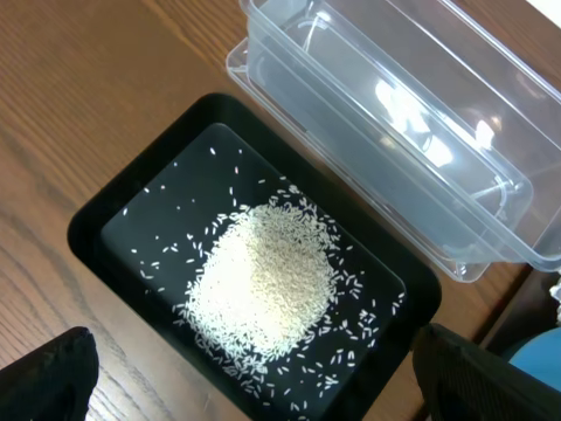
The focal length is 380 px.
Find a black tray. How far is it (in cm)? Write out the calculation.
Position in the image: (171, 212)
Edges: (136, 158), (384, 384)
Span in pixels = sqrt((384 - 136)**2 + (384 - 158)**2) = 336 px
True span ~ 28.3 cm
Depth = focal length * true span / span in pixels = 380 * 28.3 / 336 = 32.0 cm
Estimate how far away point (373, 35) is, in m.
0.394
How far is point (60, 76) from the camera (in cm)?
36.5
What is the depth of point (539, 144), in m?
0.339
